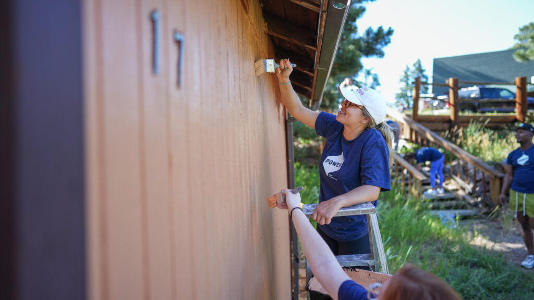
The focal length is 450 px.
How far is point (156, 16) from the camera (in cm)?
94.5
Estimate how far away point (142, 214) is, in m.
0.896
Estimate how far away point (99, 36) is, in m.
0.820
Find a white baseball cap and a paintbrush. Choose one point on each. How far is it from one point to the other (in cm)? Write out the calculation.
White baseball cap: pixel (367, 101), depth ≈ 193.4 cm
Paintbrush: pixel (267, 66), depth ≈ 200.6 cm
Gap across the image ≈ 46.3 cm
Depth gap = 200.6 - 193.4 = 7.2 cm
Distance = √(gap across the image² + depth gap²) = √(46.3² + 7.2²) = 46.9 cm
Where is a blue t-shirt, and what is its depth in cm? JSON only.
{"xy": [350, 171], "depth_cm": 193.2}
